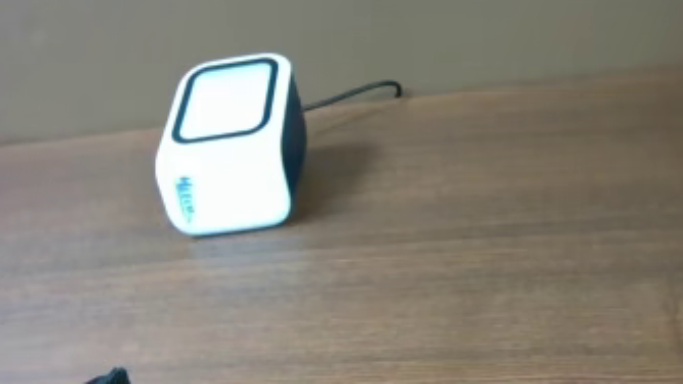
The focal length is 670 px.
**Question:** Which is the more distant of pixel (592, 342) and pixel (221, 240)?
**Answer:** pixel (221, 240)

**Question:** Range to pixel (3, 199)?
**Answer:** 0.633 m

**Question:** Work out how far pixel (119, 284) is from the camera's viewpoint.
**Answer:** 0.468 m

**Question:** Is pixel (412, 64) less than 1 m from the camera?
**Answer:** yes

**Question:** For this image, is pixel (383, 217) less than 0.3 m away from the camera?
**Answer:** no

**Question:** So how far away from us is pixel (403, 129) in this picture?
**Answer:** 0.562 m

